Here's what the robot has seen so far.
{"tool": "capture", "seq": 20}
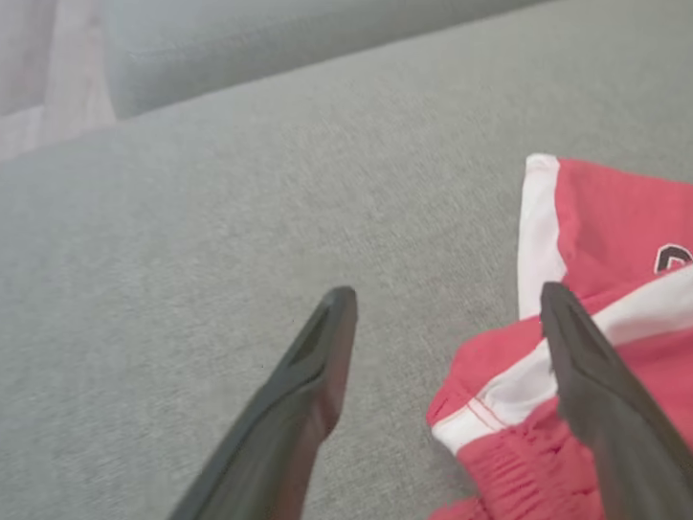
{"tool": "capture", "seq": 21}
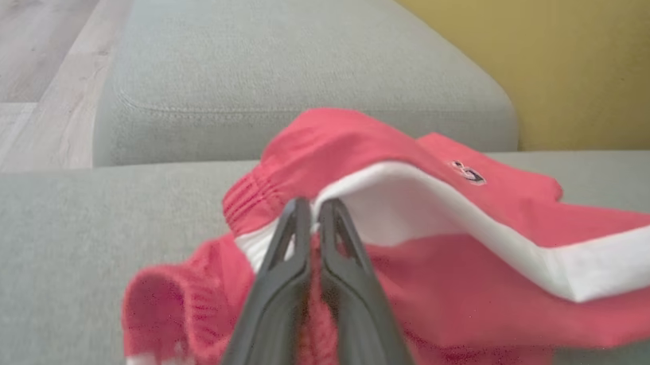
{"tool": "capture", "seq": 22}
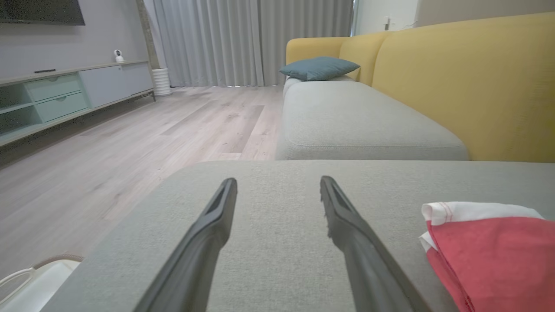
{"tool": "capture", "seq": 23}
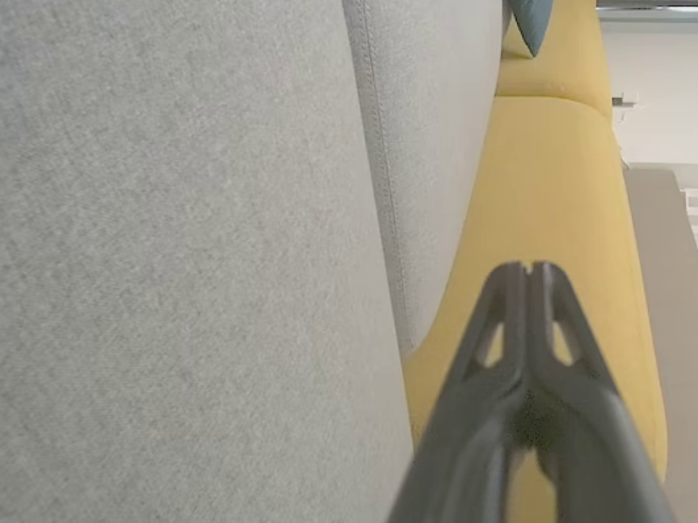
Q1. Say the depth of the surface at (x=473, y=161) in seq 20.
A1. 241 millimetres

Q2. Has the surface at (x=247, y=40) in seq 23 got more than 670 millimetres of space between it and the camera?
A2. nope

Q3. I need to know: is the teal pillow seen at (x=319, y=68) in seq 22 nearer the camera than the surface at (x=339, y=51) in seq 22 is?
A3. yep

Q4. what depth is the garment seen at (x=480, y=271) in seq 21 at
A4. 143 millimetres

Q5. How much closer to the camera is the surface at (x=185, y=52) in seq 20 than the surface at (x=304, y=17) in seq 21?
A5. 112 millimetres

